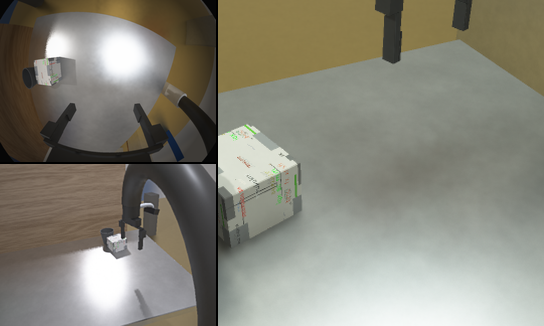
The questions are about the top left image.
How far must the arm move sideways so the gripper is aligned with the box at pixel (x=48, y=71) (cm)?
17.3 centimetres left.

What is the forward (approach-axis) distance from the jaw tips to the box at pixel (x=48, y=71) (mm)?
~72 millimetres.

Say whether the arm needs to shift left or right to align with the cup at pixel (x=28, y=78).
Left.

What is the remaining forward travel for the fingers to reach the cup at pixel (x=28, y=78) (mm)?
~80 millimetres.

